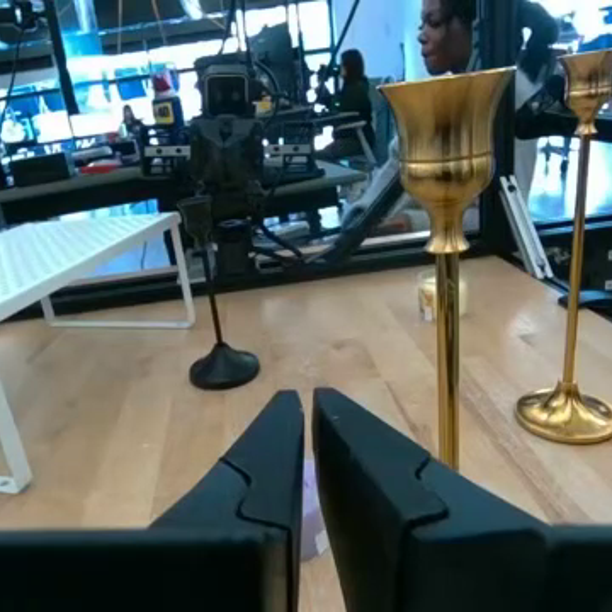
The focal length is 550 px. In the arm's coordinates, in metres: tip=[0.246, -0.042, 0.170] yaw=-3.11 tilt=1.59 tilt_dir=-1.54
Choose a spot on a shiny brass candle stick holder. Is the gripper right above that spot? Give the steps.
Shiny brass candle stick holder: pixel (442, 107)
Spot straight below the gripper: below the image
Gap right in the image ≈ 0.041 m
Gap up in the image ≈ 0.037 m
Image right, in the arm's axes = (cos(yaw), sin(yaw)) = (cos(-3.11), sin(-3.11)) = (-1.000, -0.032)
Image up, in the arm's axes = (-sin(yaw), cos(yaw)) = (0.032, -1.000)
Move = gap right · image right + gap up · image up = 0.041 · (-1.000, -0.032) + 0.037 · (0.032, -1.000) = (-0.040, -0.038) m
Goal = tip + move = (0.246, -0.042) + (-0.040, -0.038) = (0.206, -0.080) m
Distance to move = √((-0.040)² + (-0.038)²) = 0.055 m
Lined up (within 0.02 m)? 0.055 ≥ 0.02, so no
